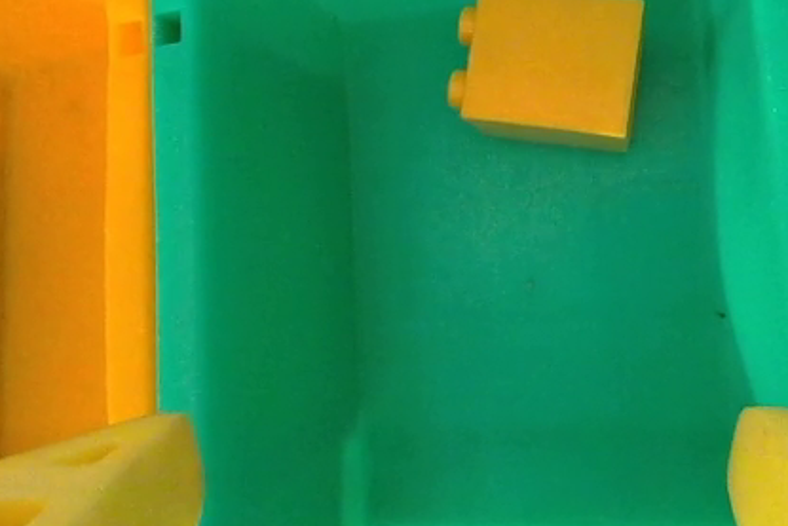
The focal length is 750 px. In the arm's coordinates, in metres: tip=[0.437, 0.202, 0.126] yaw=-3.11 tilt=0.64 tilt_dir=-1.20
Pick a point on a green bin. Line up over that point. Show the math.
Green bin: at (253, 188)
Going straight down, the gripper lands at: (558, 360)
Error right in the image ~ -0.058 m
Error up in the image ~ 0.041 m
Image right, in the arm's axes = (cos(yaw), sin(yaw)) = (cos(-3.11), sin(-3.11)) = (-1.000, -0.032)
Image up, in the arm's axes = (-sin(yaw), cos(yaw)) = (0.032, -1.000)
Move = error right * image right + error up * image up = -0.058 * (-1.000, -0.032) + 0.041 * (0.032, -1.000) = (0.059, -0.039) m
Target = tip + move = (0.437, 0.202) + (0.059, -0.039) = (0.496, 0.163) m
Distance to move = sqrt(0.059**2 + (-0.039)**2) = 0.071 m
Lined up before moving (within 0.02 m)? 0.071 >= 0.02, so no
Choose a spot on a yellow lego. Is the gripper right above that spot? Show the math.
Yellow lego: at (553, 65)
Going straight down, the gripper lands at: (558, 360)
Error right in the image ~ 0.005 m
Error up in the image ~ 0.069 m
Image right, in the arm's axes = (cos(yaw), sin(yaw)) = (cos(-3.11), sin(-3.11)) = (-1.000, -0.032)
Image up, in the arm's axes = (-sin(yaw), cos(yaw)) = (0.032, -1.000)
Move = error right * image right + error up * image up = 0.005 * (-1.000, -0.032) + 0.069 * (0.032, -1.000) = (-0.003, -0.069) m
Target = tip + move = (0.437, 0.202) + (-0.003, -0.069) = (0.434, 0.133) m
Distance to move = sqrt((-0.003)**2 + (-0.069)**2) = 0.069 m
Lined up (within 0.02 m)? 0.069 >= 0.02, so no
